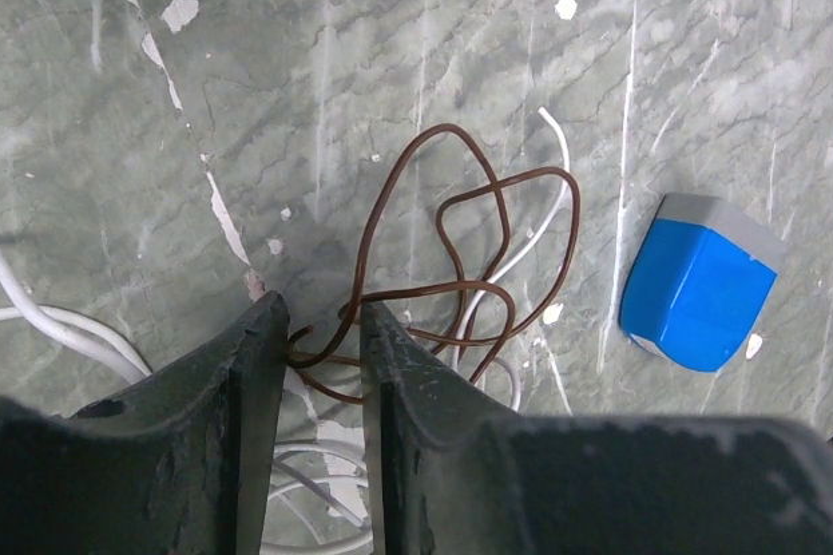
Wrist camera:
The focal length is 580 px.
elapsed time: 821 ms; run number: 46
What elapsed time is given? The elapsed time given is 821 ms.
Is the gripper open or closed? Partly open
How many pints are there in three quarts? There are six pints in three quarts.
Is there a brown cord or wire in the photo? Yes, a thin brown cord lies in loops near the middle of the photo.
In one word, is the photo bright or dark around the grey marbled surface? Bright
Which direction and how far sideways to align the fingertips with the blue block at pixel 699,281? 11.8cm right
